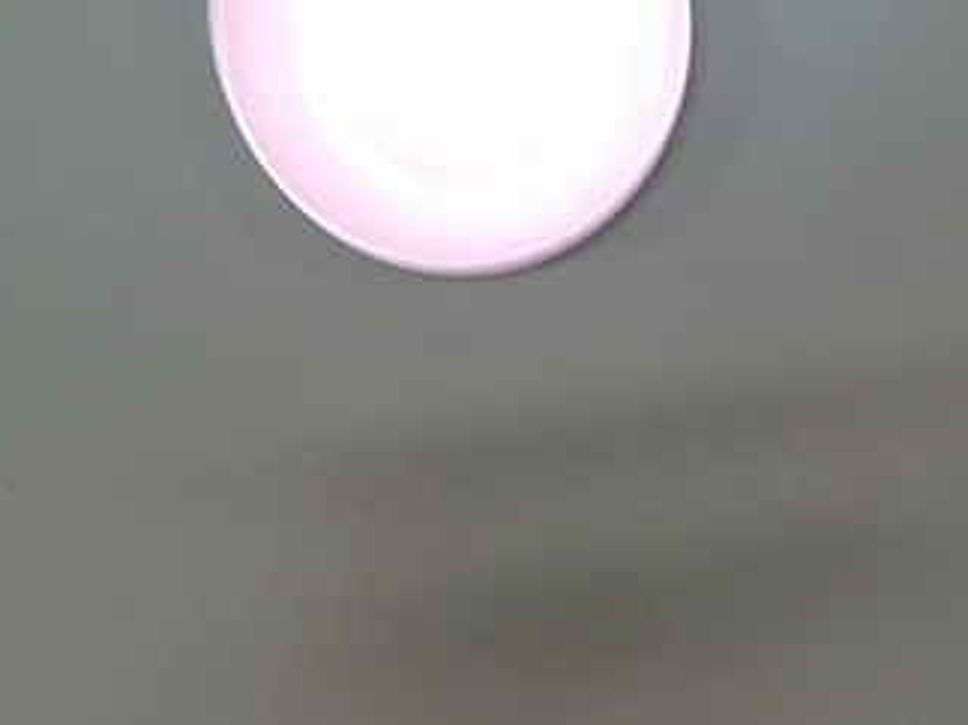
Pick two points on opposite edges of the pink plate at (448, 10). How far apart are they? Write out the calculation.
Actual size ≈ 19.8 cm
Edges: (208, 16), (690, 16)
Size in pixels = 690 - 208 = 482 px
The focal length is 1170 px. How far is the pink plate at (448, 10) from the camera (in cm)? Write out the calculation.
Distance = focal length * actual size / size in pixels = 1170 * 19.8 / 482 = 48.1 cm
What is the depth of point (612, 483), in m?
0.553
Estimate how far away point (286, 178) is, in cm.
49.6
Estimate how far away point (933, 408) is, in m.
0.540
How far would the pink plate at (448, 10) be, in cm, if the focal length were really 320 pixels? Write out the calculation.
Distance = focal length * actual size / size in pixels = 320 * 19.8 / 482 = 13.1 cm
